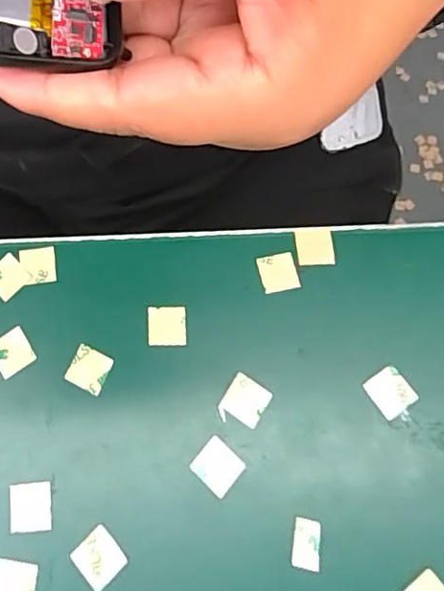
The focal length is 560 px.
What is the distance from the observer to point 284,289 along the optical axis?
0.25 meters

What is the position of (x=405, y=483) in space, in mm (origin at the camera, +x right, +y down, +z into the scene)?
(65, 65, 247)

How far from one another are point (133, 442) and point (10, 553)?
0.194 ft

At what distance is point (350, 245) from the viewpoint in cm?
25.6

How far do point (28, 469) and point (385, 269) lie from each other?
6.55 inches

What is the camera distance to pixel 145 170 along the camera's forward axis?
315mm

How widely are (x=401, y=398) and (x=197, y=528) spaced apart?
9.3cm

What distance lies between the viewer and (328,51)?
0.431 ft

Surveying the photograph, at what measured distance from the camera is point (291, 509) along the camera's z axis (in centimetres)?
24.0

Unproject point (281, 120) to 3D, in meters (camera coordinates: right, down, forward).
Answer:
(0.015, -0.045, 0.141)

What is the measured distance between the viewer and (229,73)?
133 mm

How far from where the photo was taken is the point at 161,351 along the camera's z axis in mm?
242

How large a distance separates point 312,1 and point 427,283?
15.9 cm

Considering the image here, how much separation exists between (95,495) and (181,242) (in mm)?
104

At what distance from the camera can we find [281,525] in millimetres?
239

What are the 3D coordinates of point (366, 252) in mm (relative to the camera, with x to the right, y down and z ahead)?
(60, -22, 257)

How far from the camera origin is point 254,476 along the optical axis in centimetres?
23.9

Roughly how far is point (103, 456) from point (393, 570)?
0.11 metres
